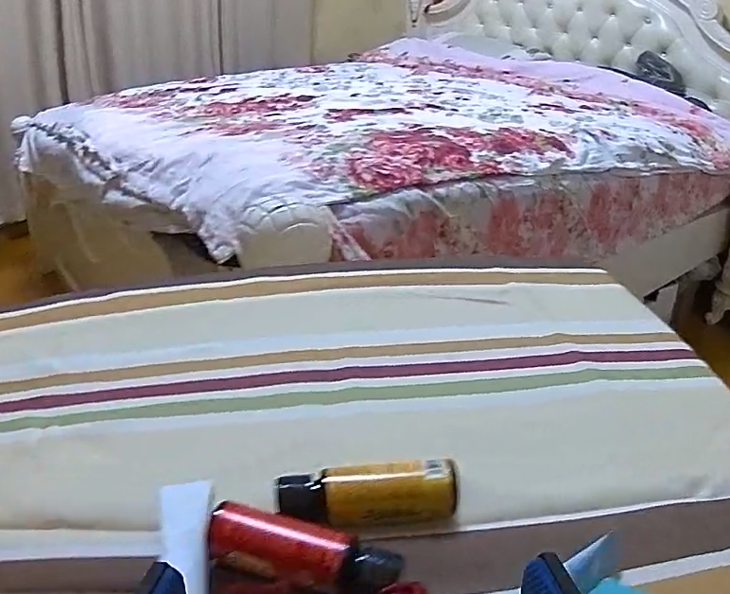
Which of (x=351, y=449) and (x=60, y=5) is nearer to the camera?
(x=351, y=449)

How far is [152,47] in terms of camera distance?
102.09 inches

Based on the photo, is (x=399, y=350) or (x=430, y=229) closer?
(x=399, y=350)

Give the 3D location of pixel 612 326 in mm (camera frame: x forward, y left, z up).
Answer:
(369, -167, -14)

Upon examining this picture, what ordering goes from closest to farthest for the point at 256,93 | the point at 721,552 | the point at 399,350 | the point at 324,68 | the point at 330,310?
the point at 721,552 → the point at 399,350 → the point at 330,310 → the point at 256,93 → the point at 324,68

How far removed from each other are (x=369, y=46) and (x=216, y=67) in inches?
35.41

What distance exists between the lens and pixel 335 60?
10.733ft

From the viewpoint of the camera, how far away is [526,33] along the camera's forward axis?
7.749 feet

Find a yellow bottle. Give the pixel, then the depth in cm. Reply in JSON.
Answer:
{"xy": [373, 494], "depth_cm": 21.2}

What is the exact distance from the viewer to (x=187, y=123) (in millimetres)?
1021

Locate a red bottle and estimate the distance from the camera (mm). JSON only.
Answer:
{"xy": [283, 546], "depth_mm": 186}

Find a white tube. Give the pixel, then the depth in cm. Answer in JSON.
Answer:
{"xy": [188, 546], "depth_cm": 19.2}

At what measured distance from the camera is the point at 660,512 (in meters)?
0.222

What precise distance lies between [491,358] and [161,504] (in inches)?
7.86

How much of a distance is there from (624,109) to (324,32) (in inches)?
86.39

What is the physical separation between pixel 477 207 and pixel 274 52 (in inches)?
105.40

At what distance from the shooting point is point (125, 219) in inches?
33.34

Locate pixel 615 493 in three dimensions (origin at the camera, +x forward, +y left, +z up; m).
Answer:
(0.234, -0.114, -0.084)

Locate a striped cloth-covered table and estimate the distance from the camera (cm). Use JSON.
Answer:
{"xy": [61, 393], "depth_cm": 30.2}

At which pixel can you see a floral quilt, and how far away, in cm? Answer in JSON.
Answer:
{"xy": [392, 137], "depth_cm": 83.8}

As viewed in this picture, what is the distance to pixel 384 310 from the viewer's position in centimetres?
38.2

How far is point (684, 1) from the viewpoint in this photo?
1.783 meters
